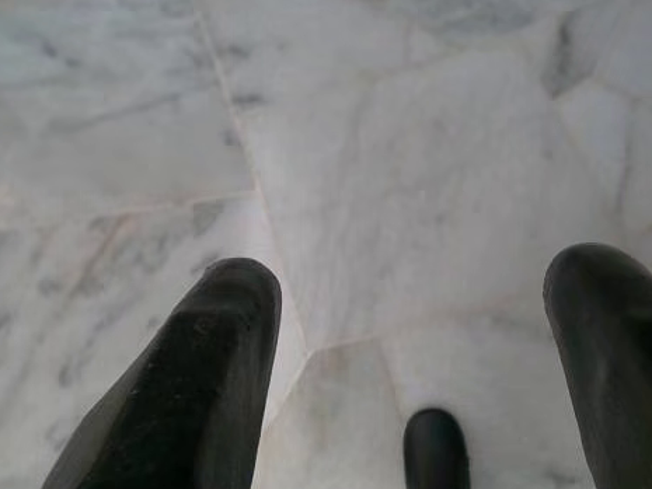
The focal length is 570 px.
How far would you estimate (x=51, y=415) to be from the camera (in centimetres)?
71.2

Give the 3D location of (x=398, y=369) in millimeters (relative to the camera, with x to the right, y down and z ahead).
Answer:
(85, 146, 657)

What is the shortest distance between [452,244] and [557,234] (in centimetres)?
12.6

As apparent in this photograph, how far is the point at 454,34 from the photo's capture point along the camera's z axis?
723mm

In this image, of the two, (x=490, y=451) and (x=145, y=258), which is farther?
(x=145, y=258)

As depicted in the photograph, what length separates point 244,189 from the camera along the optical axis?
0.726 m

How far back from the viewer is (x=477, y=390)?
639 millimetres

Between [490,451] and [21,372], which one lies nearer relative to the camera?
[490,451]

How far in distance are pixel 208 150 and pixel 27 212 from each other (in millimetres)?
246

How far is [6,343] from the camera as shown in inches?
29.01

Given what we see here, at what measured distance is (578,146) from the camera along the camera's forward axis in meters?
0.675

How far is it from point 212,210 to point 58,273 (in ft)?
0.687

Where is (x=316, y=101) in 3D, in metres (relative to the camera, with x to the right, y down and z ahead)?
(-0.012, -0.181, 0.733)

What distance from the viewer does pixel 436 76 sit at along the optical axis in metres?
0.717

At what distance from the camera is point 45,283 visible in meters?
0.743

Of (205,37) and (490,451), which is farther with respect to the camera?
(205,37)

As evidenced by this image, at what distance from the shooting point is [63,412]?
27.96 inches

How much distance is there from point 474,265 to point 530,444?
213 millimetres

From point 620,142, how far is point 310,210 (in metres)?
0.389

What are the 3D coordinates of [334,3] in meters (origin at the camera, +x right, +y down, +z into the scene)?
(0.011, -0.316, 0.755)

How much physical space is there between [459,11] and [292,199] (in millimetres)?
325
